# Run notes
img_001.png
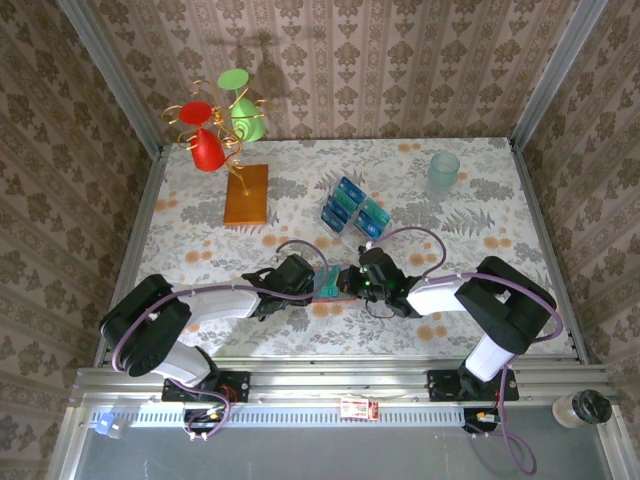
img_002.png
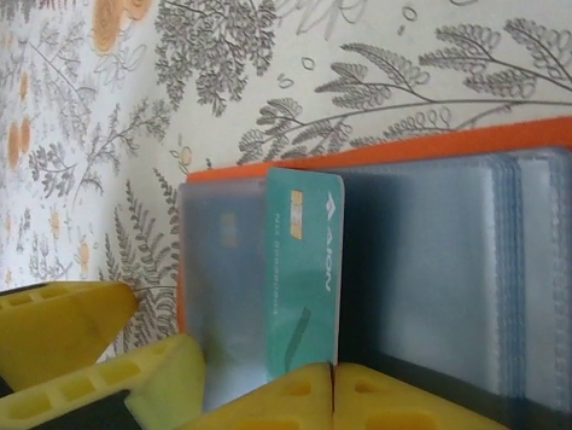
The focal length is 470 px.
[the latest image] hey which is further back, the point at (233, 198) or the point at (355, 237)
point at (233, 198)
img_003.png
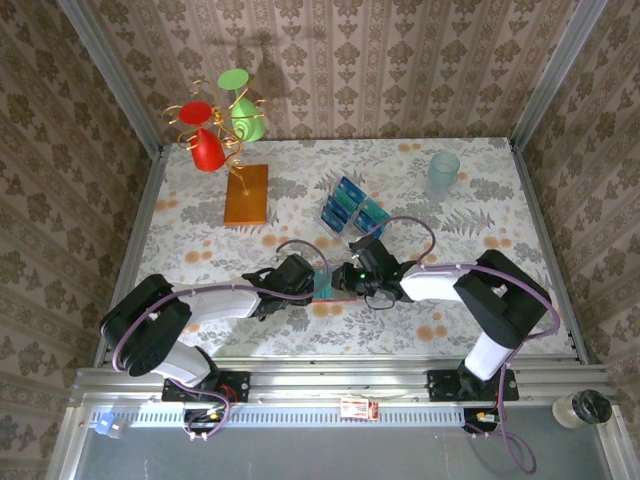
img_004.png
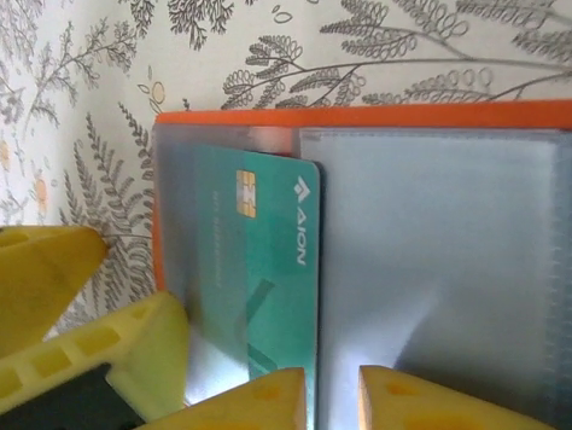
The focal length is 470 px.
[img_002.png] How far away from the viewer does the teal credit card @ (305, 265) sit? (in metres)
0.104
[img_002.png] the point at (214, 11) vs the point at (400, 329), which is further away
point at (214, 11)
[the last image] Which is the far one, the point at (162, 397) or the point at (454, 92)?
point at (162, 397)
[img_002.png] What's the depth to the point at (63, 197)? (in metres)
0.305
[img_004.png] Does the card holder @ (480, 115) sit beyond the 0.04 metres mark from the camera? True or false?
True
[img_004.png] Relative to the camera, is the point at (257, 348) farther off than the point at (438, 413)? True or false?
True
